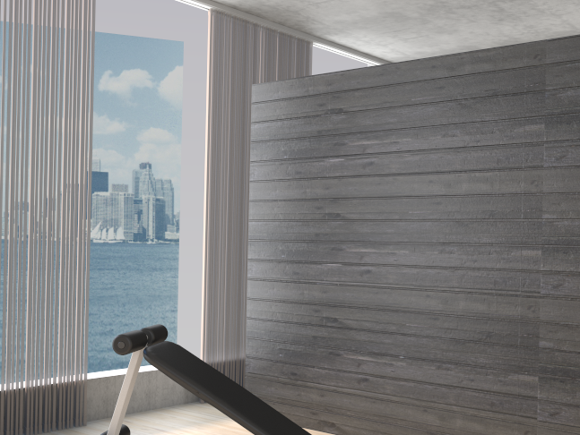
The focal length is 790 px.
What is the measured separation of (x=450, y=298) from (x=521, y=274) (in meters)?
0.42

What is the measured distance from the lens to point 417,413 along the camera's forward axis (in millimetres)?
4260

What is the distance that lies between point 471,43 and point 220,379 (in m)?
4.14

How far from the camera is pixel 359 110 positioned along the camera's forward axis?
15.1 feet

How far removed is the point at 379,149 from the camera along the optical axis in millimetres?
4502

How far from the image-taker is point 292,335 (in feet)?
16.0

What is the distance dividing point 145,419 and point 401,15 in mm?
3278

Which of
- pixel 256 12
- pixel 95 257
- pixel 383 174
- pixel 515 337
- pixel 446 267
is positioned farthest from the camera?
pixel 95 257

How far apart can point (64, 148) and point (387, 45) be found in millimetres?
2986

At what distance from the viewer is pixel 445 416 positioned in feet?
13.6

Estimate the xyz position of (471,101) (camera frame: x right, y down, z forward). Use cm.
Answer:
(94, -60, 414)

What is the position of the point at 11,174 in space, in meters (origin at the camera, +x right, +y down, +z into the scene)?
(-1.54, -0.23, 4.44)

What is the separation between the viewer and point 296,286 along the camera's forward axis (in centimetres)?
486

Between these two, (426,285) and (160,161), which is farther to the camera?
(160,161)

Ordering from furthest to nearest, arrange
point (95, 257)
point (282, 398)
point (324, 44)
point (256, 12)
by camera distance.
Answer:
point (95, 257)
point (324, 44)
point (256, 12)
point (282, 398)

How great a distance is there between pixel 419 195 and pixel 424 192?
0.10ft

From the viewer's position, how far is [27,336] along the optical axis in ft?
14.8

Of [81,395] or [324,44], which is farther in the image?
[324,44]

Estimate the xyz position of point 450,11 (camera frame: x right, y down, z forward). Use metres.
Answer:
(1.12, -1.44, 5.56)

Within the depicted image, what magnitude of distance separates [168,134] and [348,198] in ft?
100

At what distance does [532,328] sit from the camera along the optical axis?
3.85 meters

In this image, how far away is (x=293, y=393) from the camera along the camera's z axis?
4842mm

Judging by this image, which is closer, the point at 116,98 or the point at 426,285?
the point at 426,285
